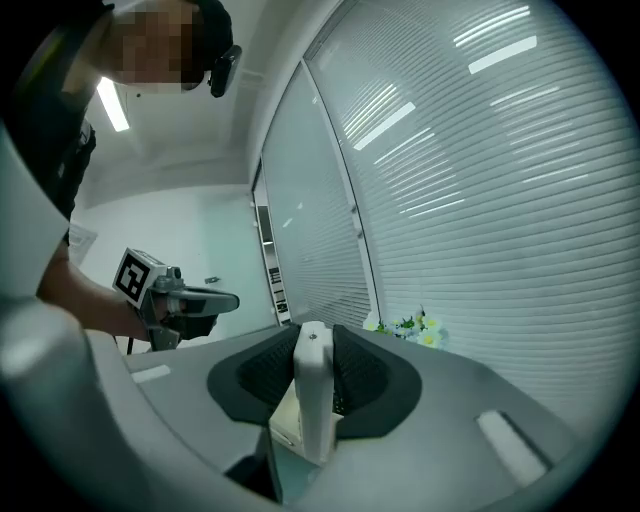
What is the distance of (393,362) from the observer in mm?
53

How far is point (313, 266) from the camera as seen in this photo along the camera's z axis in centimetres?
90.0

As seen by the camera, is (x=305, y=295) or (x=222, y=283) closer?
(x=305, y=295)

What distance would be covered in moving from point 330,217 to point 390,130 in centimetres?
42.5

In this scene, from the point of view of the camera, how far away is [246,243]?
2175 millimetres

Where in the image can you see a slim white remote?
[311, 401]

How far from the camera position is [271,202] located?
1404mm

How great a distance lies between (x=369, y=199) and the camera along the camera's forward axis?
19.74 inches

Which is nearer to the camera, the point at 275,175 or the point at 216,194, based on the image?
the point at 275,175

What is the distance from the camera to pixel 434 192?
0.324 meters

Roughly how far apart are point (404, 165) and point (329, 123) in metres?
0.436

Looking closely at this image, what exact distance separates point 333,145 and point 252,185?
2068mm

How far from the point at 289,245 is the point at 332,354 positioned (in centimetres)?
110.7

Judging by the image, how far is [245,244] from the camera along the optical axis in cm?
216.6

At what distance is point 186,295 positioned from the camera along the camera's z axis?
0.160 m

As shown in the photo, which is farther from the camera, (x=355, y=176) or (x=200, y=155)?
(x=200, y=155)

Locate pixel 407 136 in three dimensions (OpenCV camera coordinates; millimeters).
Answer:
(253, -340, 336)

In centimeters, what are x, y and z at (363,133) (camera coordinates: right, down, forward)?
(15.7, -43.6, 45.1)
